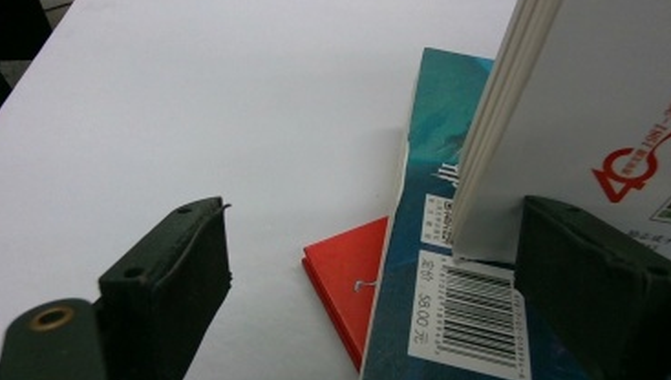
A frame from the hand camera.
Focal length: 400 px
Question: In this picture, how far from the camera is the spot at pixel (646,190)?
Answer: 9.2 cm

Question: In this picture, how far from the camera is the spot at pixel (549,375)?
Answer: 9.5 cm

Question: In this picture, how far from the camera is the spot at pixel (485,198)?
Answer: 9.2 cm

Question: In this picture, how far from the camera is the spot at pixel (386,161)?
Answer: 21.0 cm

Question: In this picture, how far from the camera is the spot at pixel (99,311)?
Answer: 6.2 cm

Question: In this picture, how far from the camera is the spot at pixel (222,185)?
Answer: 19.4 cm

